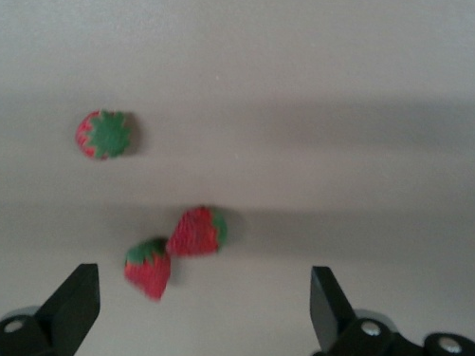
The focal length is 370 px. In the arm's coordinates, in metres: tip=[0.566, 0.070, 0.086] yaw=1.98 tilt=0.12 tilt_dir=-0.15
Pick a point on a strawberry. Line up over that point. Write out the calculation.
Strawberry: pixel (199, 234)
Going straight down, the gripper lands at: (223, 200)
Error right in the picture ≈ -0.014 m
Error up in the picture ≈ -0.015 m
Picture right, in the arm's axes = (cos(yaw), sin(yaw)) = (cos(1.98), sin(1.98)) = (-0.398, 0.917)
Picture up, in the arm's axes = (-sin(yaw), cos(yaw)) = (-0.917, -0.398)
Move = error right · picture right + error up · picture up = -0.014 · (-0.398, 0.917) + (-0.015) · (-0.917, -0.398) = (0.019, -0.007) m
New position = tip + move = (0.566, 0.070) + (0.019, -0.007) = (0.585, 0.063) m
Length of the move = √(0.019² + (-0.007)²) = 0.02025 m
Lined up to begin with (within 0.02 m)? 0.02025 ≥ 0.02, so no
